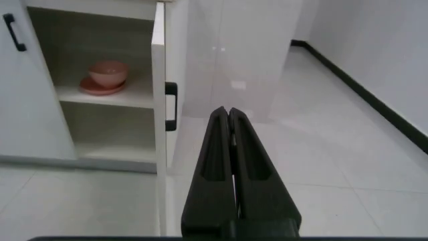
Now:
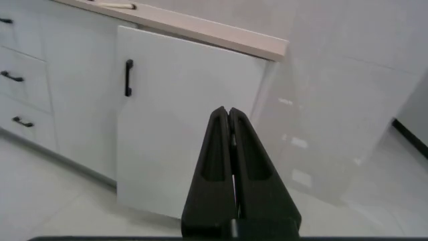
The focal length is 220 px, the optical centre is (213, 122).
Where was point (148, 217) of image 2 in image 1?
[103, 180]
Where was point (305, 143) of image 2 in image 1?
[231, 79]
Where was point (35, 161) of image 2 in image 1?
out of view
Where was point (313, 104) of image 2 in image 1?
[229, 42]
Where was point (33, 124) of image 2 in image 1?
out of view
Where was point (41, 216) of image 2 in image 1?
out of view
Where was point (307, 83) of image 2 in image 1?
[219, 23]
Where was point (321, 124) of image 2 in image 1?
[239, 59]
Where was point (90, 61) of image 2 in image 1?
out of view
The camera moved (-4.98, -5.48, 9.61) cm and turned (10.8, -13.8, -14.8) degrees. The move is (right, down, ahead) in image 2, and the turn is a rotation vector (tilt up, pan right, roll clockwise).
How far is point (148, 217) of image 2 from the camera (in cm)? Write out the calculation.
Same point in image 1: (103, 180)
Lens distortion: small
With the camera's turn undone = (103, 180) rotated by (-10.8, 13.8, 14.8) degrees = (143, 196)
Parallax in y = 196 - 217 = -21 px
Pixels from centre = 196 - 122 = 74 px
Depth = (focal length * move down - pixels from centre * move ahead) / parallax = (220 * (-5.48) - 74 * 9.61) / (-21) = (-1205.6 - 711.14) / (-21) = -1916.74 / (-21) = 91.3 cm
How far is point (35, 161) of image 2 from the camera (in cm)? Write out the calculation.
Same point in image 1: out of view, so can't triangulate
Depth by eye ~ 104.8 cm
